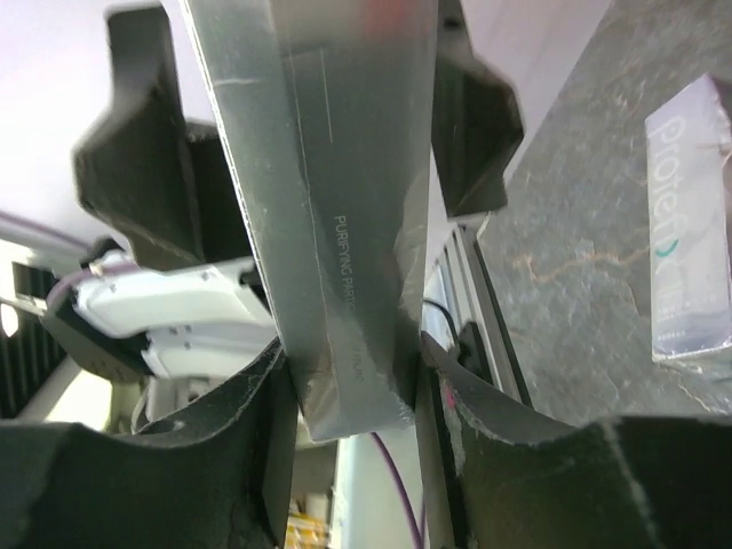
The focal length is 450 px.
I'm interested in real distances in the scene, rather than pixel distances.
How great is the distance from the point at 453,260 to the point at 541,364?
306mm

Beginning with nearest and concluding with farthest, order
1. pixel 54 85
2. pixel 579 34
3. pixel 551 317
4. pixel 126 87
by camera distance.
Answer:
pixel 126 87
pixel 551 317
pixel 579 34
pixel 54 85

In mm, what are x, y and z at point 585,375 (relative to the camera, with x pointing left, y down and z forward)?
(-165, 75, 331)

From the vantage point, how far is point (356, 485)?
800mm

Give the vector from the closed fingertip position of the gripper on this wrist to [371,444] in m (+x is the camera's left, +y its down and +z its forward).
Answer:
(-0.015, 0.278, 0.641)

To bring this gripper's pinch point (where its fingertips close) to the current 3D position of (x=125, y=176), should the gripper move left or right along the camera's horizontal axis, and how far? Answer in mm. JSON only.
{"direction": "left", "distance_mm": 54}

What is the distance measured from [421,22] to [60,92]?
2.231 feet

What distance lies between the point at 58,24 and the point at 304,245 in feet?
2.053

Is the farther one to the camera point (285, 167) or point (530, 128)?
point (530, 128)

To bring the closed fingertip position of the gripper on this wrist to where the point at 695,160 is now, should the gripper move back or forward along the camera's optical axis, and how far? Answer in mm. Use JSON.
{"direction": "forward", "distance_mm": 98}

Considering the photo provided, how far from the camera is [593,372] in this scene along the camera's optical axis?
32.4cm

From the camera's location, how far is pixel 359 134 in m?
0.081

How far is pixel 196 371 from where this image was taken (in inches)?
17.06

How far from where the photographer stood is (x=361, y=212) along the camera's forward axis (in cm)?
9.1

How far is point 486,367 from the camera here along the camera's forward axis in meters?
0.472

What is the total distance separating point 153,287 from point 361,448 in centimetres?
60.0

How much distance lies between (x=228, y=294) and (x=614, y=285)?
285mm

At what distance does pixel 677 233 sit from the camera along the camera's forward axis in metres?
0.241

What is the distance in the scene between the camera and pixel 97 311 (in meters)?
0.375

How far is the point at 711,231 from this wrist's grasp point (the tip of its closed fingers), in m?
0.195

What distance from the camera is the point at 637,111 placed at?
1.197 ft

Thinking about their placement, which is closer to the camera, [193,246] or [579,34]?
[193,246]

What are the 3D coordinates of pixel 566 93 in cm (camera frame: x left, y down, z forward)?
(-22.5, -20.2, 49.1)

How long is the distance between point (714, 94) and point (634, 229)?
103mm

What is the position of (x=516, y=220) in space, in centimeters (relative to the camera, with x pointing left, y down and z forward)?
(-17.7, -6.4, 51.7)

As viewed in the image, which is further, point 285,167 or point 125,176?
point 125,176

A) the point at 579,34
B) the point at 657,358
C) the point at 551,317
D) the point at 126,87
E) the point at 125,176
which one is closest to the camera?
the point at 125,176
